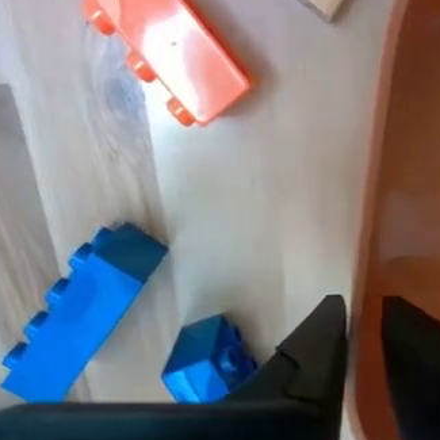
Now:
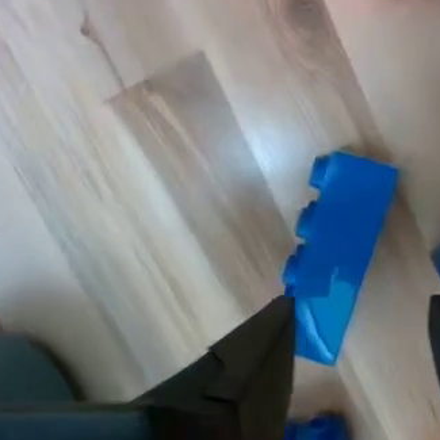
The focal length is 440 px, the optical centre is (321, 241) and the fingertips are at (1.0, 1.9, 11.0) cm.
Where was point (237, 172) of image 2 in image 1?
[18, 203]
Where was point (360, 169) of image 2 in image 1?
[118, 264]
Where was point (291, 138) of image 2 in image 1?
[81, 198]
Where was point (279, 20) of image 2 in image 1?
[97, 96]
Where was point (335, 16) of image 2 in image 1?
[151, 113]
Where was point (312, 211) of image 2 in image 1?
[58, 286]
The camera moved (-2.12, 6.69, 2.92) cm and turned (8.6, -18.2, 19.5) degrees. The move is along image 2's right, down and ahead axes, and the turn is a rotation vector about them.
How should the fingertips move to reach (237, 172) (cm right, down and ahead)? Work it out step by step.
In image 1: (18, 203)
Lens distortion: small
Without the rotation = (18, 203) rotated by (-8.6, 18.2, -19.5) degrees = (202, 337)
Disparity in y = 337 − 172 = 165 px
Pixels from centre = 337 − 241 = 96 px
Depth = (focal length × move down − pixels from centre × move ahead) ÷ disparity = (440 × 6.69 − 96 × 2.92) ÷ 165 = (2943.6 − 280.32) ÷ 165 = 2663.28 ÷ 165 = 16.1 cm
Right of the camera = (x − centre x) × depth ÷ focal length = (237 − 321) × 16.1 ÷ 440 = -3.1 cm
Down from the camera = (y − centre y) × depth ÷ focal length = (172 − 241) × 16.1 ÷ 440 = -2.5 cm
From the fingertips = (right, down, depth) − fingertips = (-3.1, -2.5, 16.1) − (1.0, 1.9, 11.0) = (-4.1, -4.4, 5.1) cm
Between the fingers? no
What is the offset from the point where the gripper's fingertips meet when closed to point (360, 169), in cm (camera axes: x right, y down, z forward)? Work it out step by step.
In image 1: (118, 264)
Lens distortion: small
Without the rotation = (118, 264) rotated by (-8.6, 18.2, -19.5) degrees = (293, 366)
Disparity in y = 366 − 169 = 197 px
Pixels from centre = 366 − 241 = 125 px
Depth = (focal length × move down − pixels from centre × move ahead) ÷ disparity = (440 × 6.69 − 125 × 2.92) ÷ 197 = (2943.6 − 365) ÷ 197 = 2578.6 ÷ 197 = 13.1 cm
Right of the camera = (x − centre x) × depth ÷ focal length = (360 − 321) × 13.1 ÷ 440 = 1.2 cm
Down from the camera = (y − centre y) × depth ÷ focal length = (169 − 241) × 13.1 ÷ 440 = -2.1 cm
From the fingertips = (right, down, depth) − fingertips = (1.2, -2.1, 13.1) − (1.0, 1.9, 11.0) = (0.2, -4.0, 2.1) cm
Between the fingers? no
